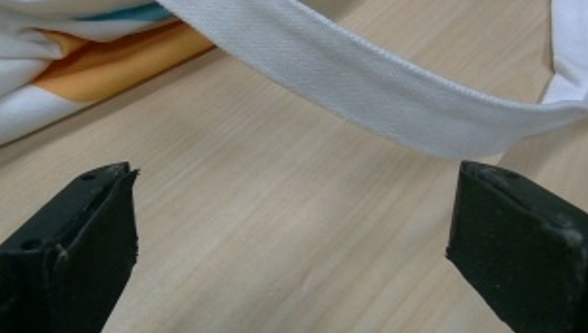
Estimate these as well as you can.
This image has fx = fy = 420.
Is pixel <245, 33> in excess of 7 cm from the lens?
Yes.
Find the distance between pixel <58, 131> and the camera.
I'd say 15.6 cm.
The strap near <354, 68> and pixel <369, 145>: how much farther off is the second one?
About 5.0 cm.
